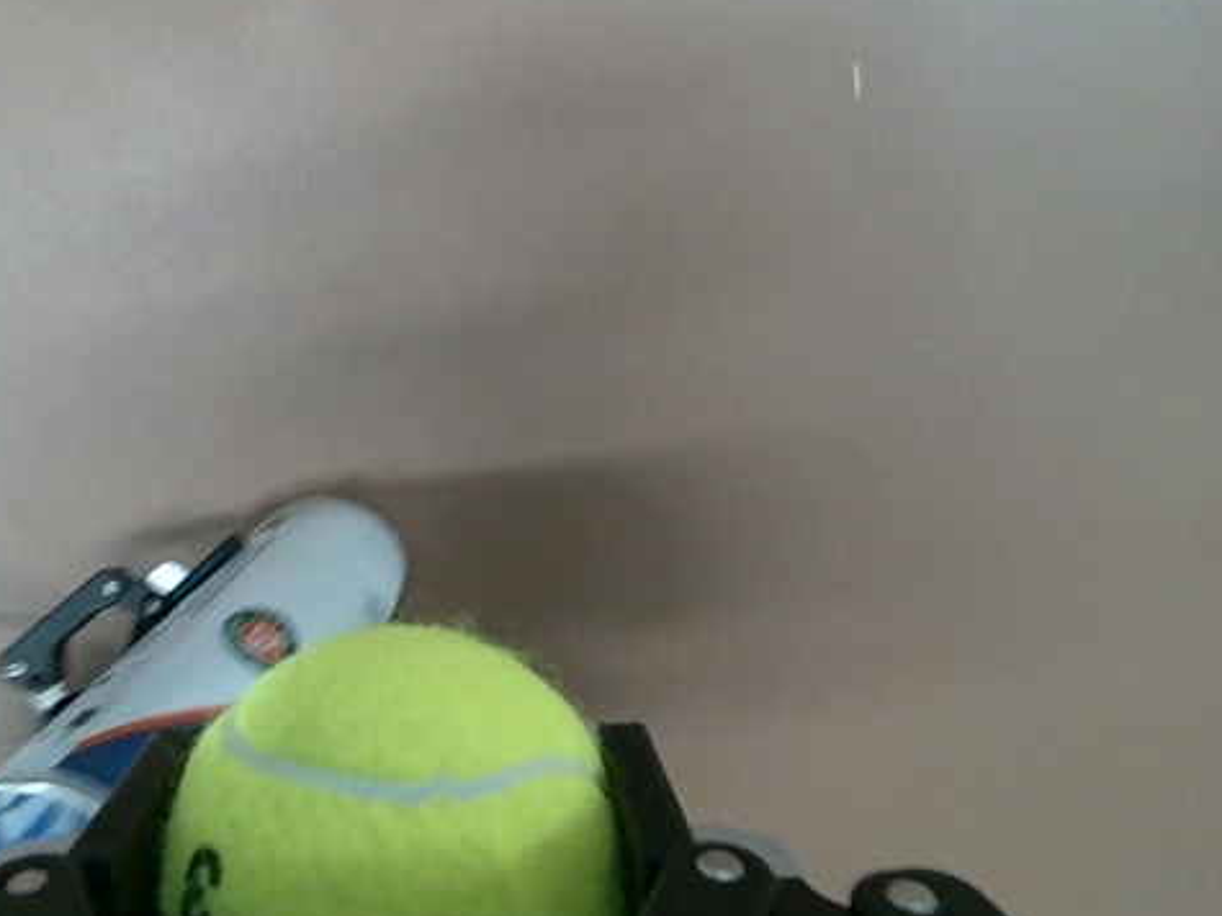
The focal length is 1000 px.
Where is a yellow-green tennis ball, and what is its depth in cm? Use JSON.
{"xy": [389, 845], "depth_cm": 10.7}
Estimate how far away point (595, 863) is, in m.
0.117
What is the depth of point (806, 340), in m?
0.370
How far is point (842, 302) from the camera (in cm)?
36.0
